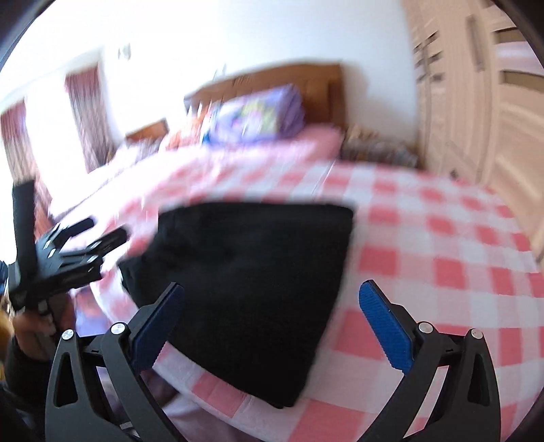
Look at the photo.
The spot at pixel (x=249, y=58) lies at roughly 1.51 meters from the camera.
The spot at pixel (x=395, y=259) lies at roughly 0.25 meters from the camera.
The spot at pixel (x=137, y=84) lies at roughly 2.17 meters from the camera.
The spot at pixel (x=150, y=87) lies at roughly 2.13 meters from the camera.
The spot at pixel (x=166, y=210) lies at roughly 0.33 meters from the camera.
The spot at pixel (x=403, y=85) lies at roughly 1.12 meters from the camera.
